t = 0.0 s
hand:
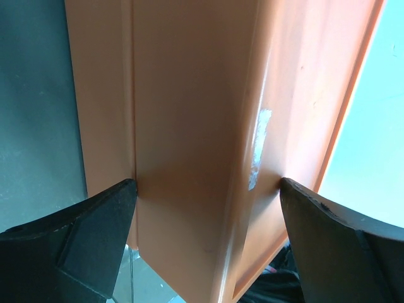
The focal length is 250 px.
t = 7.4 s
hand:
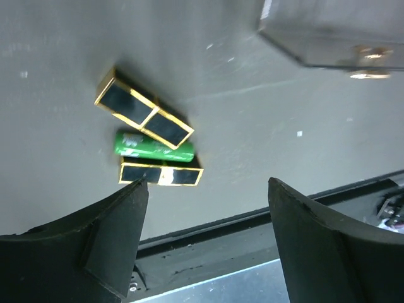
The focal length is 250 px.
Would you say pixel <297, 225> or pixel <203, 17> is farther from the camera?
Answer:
Pixel <203, 17> is more distant.
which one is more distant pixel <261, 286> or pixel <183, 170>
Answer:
The farther one is pixel <261, 286>.
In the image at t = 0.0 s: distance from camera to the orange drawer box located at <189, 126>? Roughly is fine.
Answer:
Maybe 0.11 meters.
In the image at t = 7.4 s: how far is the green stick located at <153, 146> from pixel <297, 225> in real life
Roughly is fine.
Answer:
Looks like 0.14 meters.
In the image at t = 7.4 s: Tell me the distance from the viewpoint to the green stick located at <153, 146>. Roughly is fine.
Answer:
Maybe 0.21 meters.
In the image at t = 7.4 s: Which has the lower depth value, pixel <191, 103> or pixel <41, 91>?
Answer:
Pixel <41, 91> is the nearer one.
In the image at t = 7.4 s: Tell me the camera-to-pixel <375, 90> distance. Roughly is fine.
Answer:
Roughly 0.26 meters from the viewpoint.
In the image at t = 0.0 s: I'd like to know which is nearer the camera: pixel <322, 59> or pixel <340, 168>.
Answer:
That would be pixel <322, 59>.
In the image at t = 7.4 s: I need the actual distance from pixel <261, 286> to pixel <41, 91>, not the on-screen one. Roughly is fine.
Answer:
They're about 0.51 meters apart.
